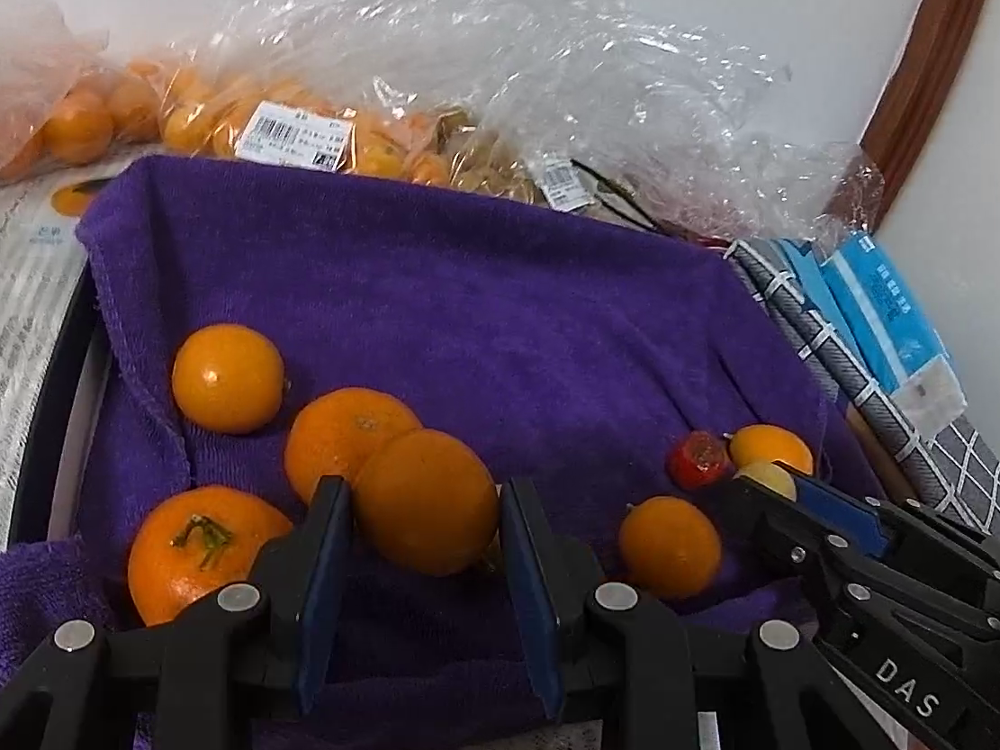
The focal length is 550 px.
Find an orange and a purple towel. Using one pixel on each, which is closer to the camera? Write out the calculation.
Orange: pixel (336, 435), depth ~ 14.3 cm
Purple towel: pixel (566, 346), depth ~ 24.4 cm
Compare the depths: 14.3 < 24.4
Closer: orange
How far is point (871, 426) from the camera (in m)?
0.236
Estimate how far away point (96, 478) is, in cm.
13.3
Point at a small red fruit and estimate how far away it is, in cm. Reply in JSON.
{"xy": [696, 464], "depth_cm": 19.2}
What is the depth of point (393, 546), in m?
0.110
